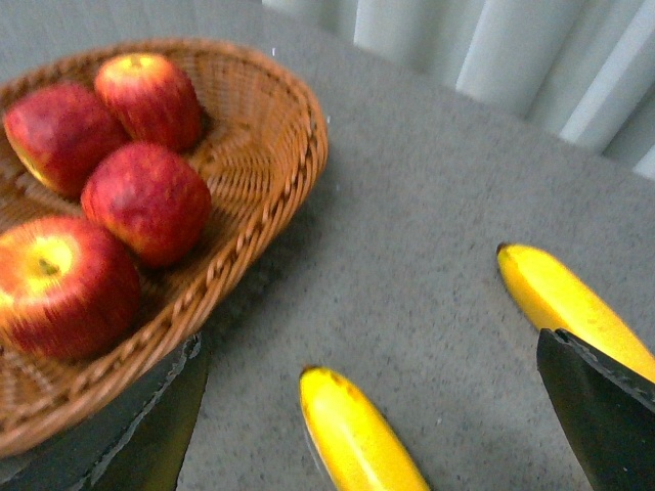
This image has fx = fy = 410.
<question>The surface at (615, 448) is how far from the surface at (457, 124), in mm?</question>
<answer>~382 mm</answer>
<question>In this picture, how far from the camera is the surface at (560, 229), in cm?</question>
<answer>It's roughly 33.3 cm from the lens.</answer>
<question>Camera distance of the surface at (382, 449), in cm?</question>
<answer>Maybe 19.0 cm.</answer>
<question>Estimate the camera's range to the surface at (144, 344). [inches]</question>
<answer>Depth: 7.1 in.</answer>
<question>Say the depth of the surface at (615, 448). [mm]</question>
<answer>76 mm.</answer>
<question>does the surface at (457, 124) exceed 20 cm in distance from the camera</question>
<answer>Yes</answer>
